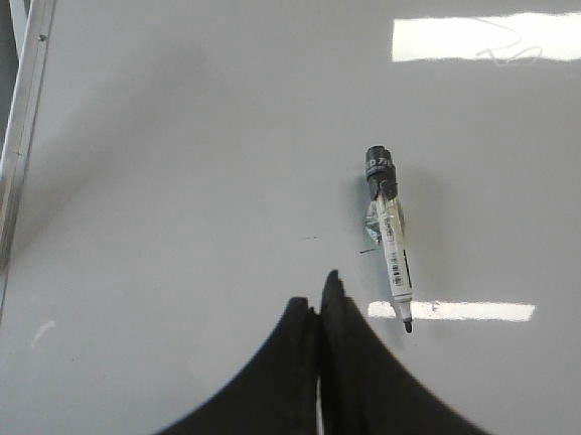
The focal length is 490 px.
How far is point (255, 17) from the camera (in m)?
0.424
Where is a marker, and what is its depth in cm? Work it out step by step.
Position in the image: (379, 166)
Endpoints: (376, 146), (403, 322)
Apparent size = sqrt((403 - 376)**2 + (322 - 146)**2) = 178 px
Real size ~ 12.9 cm
Distance = focal length * real size / apparent size = 490 * 12.9 / 178 = 35.5 cm
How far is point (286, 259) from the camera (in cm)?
37.6
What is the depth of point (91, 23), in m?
0.421
